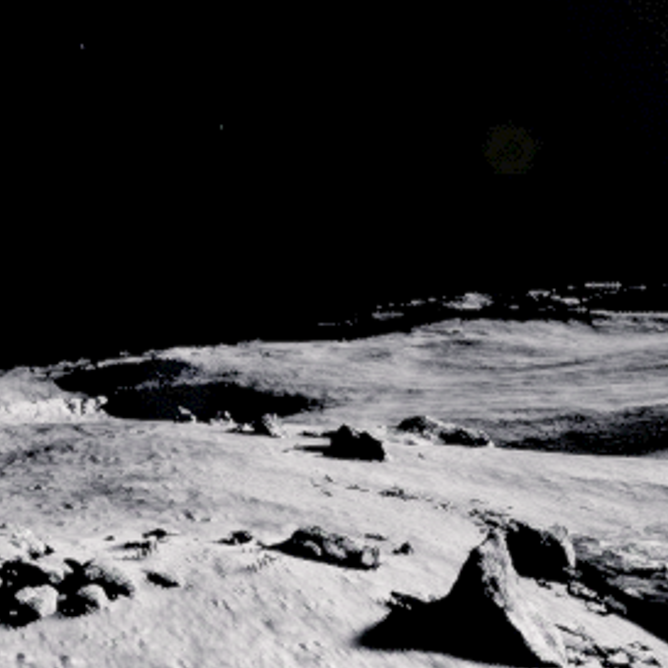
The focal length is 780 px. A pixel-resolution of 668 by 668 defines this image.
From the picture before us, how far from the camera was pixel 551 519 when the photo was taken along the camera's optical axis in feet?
167

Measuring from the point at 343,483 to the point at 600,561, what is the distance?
20.2 metres

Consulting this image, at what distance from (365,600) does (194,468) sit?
103 feet

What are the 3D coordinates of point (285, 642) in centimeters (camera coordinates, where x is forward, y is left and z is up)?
(1975, 111, -733)

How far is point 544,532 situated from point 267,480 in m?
19.2

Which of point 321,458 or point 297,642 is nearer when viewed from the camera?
point 297,642

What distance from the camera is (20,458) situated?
66.5 m

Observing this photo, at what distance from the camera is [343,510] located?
42.7 metres

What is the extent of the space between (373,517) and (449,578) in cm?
1201

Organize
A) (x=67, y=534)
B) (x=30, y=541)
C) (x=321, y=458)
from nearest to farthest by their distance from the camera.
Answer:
1. (x=30, y=541)
2. (x=67, y=534)
3. (x=321, y=458)

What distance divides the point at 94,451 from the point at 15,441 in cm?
1916

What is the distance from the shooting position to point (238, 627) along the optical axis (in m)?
20.1

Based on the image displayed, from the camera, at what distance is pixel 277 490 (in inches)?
1844

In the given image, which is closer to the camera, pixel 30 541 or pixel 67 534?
pixel 30 541

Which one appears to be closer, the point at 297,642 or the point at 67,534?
the point at 297,642

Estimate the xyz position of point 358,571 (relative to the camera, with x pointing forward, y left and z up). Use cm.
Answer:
(2727, -91, -789)

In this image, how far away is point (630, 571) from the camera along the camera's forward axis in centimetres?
3524

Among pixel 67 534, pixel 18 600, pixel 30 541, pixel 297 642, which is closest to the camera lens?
pixel 18 600

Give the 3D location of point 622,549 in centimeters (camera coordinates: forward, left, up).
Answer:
(4066, -1483, -1089)

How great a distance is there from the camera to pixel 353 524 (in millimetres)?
38628

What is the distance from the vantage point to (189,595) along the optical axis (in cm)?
2149

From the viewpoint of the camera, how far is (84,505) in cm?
4142

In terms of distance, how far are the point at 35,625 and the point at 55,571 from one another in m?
1.92
